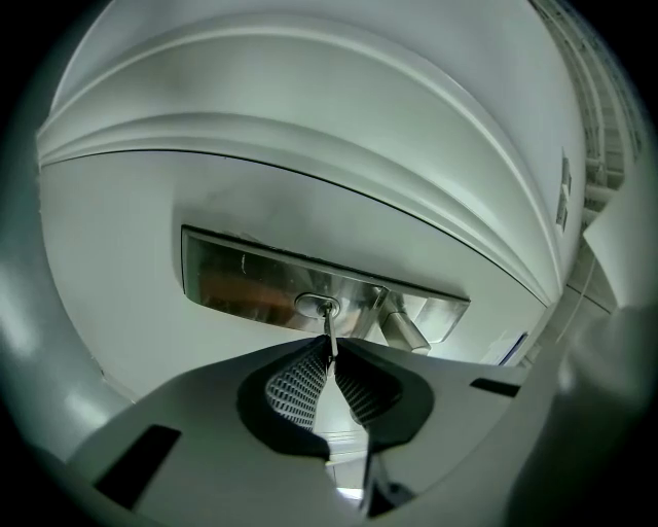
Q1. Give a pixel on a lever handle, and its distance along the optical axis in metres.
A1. (406, 330), 0.12 metres

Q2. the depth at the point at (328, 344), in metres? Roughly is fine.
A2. 0.10

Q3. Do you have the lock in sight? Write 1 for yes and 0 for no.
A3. 1

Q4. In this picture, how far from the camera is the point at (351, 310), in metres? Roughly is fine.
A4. 0.13

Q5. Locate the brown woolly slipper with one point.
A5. not in view

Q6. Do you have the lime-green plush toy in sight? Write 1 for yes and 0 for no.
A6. 0

